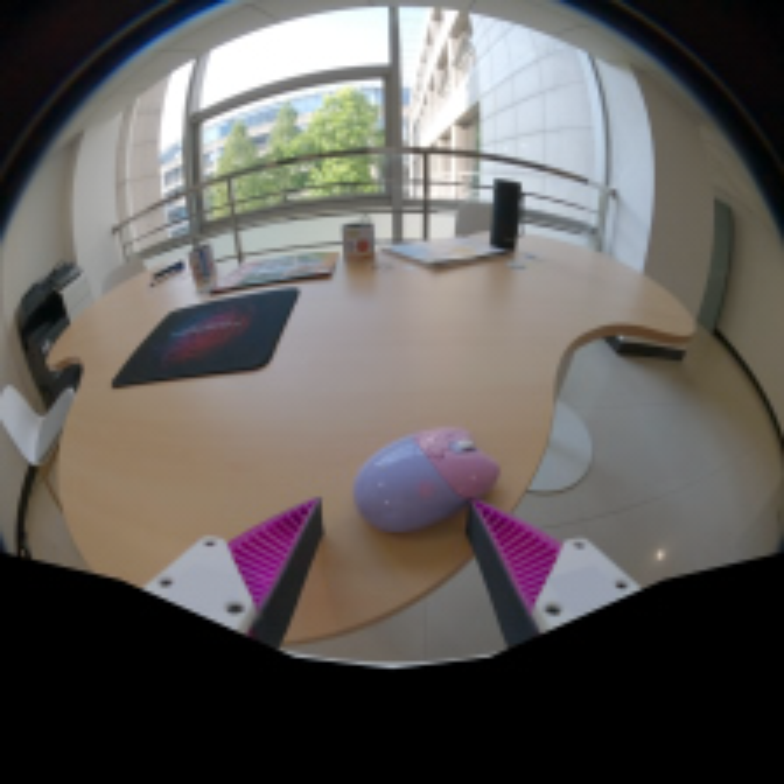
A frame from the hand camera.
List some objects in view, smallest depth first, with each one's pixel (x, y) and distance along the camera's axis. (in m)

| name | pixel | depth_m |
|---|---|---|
| purple computer mouse | [414, 481] | 0.179 |
| black mouse pad | [232, 334] | 0.397 |
| small can | [358, 239] | 0.591 |
| open magazine | [299, 264] | 0.630 |
| small can | [201, 260] | 0.632 |
| open magazine | [442, 250] | 0.680 |
| black rectangular speaker | [505, 211] | 0.694 |
| white chair | [474, 218] | 1.347 |

